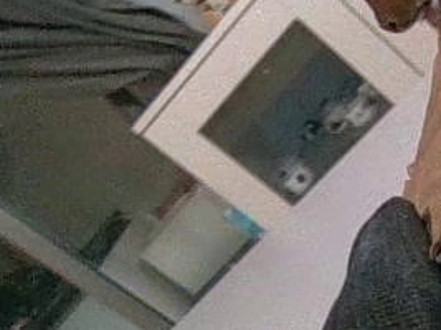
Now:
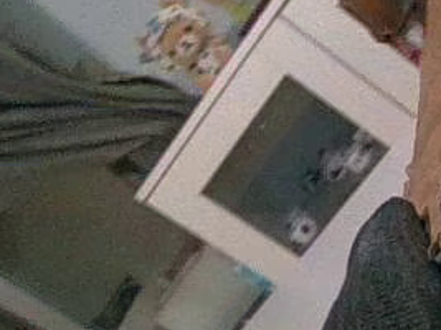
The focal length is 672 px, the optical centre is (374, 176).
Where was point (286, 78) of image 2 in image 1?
[295, 23]
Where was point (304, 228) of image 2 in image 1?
[299, 177]
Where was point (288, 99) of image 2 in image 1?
[295, 46]
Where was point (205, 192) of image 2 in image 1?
[203, 131]
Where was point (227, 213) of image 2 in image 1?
[222, 155]
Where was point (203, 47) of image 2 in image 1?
out of view
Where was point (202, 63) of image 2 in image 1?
out of view
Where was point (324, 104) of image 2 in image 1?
[332, 53]
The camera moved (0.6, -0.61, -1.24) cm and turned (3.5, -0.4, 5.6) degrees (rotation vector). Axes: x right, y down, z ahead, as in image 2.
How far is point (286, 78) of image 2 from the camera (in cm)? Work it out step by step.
Match in image 1: (295, 23)
Lens distortion: small
Without the rotation = (295, 23) rotated by (-3.5, 0.4, -5.6) degrees = (288, 74)
Shift in y = 74 − 78 = -4 px, too small to triangulate
Depth by eye ≈ 101.1 cm
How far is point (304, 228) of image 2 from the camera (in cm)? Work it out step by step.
Match in image 1: (299, 177)
Lens distortion: small
Without the rotation = (299, 177) rotated by (-3.5, 0.4, -5.6) degrees = (306, 225)
Shift in y = 225 − 228 = -3 px, too small to triangulate
Depth by eye ≈ 112.9 cm
